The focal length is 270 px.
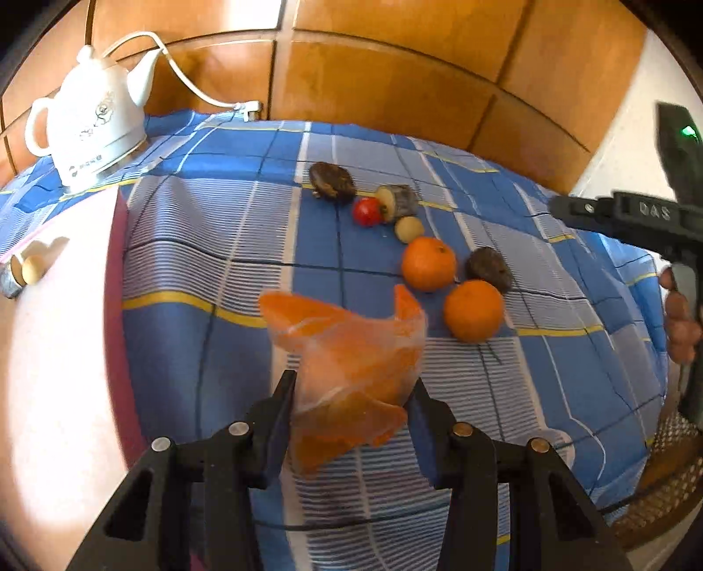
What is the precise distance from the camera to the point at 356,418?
0.284 ft

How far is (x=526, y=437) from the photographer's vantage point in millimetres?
135

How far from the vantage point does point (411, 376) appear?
0.091m

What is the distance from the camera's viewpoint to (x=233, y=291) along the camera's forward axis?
0.512 feet

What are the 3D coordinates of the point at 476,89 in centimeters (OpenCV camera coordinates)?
(23.3, -39.5, 33.2)

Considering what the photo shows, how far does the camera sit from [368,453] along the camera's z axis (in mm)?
117

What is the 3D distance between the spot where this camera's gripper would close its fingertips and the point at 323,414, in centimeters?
4.6

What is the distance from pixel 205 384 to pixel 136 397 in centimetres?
4.4

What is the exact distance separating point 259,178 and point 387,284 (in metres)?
0.165

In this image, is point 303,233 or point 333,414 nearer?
point 333,414

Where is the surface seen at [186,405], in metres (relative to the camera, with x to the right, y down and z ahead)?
(-0.073, 0.045, 0.100)

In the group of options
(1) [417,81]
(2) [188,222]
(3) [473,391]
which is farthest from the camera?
(1) [417,81]

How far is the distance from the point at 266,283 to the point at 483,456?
0.150 m

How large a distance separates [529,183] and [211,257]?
61.3cm

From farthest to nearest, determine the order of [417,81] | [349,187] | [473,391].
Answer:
[417,81]
[349,187]
[473,391]

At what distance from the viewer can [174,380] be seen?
104 mm

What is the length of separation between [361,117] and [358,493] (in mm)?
505

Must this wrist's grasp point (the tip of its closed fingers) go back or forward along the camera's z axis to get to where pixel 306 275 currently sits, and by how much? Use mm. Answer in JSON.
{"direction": "forward", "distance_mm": 47}

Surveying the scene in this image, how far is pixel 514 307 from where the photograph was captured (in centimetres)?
20.7

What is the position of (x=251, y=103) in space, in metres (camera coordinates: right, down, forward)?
(-0.153, -0.319, 0.317)

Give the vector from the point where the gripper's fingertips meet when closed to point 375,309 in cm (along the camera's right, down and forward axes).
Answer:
(1.7, -3.2, 4.2)

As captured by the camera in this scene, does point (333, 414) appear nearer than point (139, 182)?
Yes

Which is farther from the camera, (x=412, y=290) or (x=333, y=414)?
(x=412, y=290)

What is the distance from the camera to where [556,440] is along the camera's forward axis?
4.60 inches

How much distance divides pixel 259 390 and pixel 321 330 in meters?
0.057

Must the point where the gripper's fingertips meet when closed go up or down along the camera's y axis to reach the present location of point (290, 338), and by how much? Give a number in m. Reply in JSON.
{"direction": "up", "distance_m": 0.023}

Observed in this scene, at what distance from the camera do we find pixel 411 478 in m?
0.112
